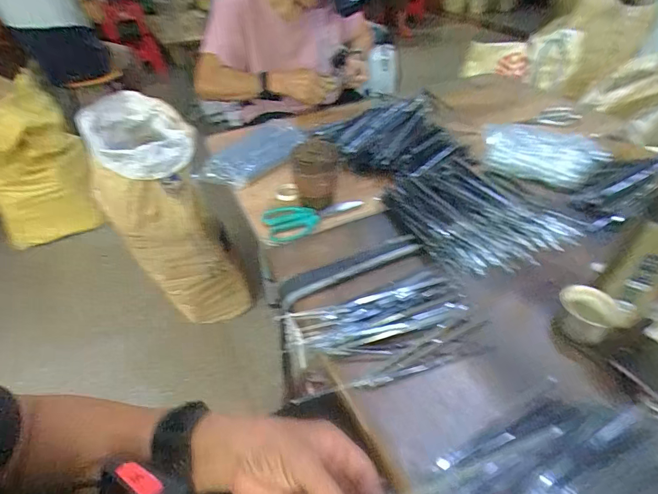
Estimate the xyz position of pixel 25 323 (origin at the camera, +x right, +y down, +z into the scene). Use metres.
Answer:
(-1.056, 0.267, 1.321)

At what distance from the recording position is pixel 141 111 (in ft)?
3.41

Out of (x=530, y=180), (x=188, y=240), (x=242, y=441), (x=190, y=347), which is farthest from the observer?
(x=190, y=347)

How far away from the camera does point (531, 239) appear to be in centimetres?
59.8

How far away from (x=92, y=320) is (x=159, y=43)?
4.043ft

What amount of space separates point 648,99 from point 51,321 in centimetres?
208.1

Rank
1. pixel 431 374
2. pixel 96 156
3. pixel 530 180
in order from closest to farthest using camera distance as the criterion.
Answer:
1. pixel 431 374
2. pixel 530 180
3. pixel 96 156

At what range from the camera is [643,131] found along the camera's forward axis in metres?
1.08

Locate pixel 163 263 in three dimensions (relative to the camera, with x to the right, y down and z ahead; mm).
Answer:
(-460, 46, 1051)

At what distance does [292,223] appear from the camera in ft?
2.25

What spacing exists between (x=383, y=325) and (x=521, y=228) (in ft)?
0.97

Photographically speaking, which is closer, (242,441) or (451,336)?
(242,441)

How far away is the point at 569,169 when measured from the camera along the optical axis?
72.0 centimetres

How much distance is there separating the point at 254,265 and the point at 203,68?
59.5cm

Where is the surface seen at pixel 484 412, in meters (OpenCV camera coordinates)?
(0.169, 0.180, 0.412)

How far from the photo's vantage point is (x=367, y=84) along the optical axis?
92.02 inches

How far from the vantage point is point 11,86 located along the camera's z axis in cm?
129.3

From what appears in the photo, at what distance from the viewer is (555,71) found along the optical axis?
144.6cm

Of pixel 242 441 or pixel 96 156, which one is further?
pixel 96 156

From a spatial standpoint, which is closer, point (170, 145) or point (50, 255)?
point (170, 145)

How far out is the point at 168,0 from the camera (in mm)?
1412

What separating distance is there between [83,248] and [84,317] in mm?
271

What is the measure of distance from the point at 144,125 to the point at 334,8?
0.61m
